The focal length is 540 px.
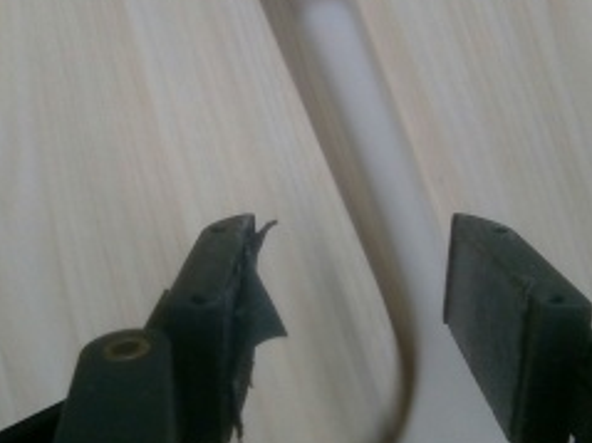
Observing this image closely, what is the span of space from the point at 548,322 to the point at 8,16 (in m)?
0.167

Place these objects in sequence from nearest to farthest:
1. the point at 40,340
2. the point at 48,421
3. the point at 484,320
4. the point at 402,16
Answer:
the point at 48,421 → the point at 484,320 → the point at 40,340 → the point at 402,16

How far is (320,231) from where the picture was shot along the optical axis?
0.510ft

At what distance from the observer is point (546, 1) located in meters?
0.174

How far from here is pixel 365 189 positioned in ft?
0.521

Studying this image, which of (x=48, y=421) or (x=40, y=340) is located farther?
(x=40, y=340)

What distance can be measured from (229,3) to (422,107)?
68 millimetres

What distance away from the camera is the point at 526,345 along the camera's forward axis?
72 mm

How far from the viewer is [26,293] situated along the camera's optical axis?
0.483 feet

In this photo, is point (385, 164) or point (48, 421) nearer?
point (48, 421)

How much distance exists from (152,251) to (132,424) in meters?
0.100

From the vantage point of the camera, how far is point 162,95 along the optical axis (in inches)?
6.28

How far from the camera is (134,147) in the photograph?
15.6cm

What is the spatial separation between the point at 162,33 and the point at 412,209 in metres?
0.092

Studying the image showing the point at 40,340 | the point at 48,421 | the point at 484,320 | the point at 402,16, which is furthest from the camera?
the point at 402,16

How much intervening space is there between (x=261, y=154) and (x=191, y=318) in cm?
9.3

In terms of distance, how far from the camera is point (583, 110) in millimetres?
168

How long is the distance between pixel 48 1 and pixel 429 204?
0.130 meters

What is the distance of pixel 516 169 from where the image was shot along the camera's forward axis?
16.3 cm

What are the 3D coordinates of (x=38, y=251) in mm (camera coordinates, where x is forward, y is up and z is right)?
(149, -8, -71)

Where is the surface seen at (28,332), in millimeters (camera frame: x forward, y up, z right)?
(146, -30, -72)

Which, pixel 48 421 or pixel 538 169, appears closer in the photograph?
pixel 48 421

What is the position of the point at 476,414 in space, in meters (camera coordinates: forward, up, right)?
(0.148, -0.054, 0.050)
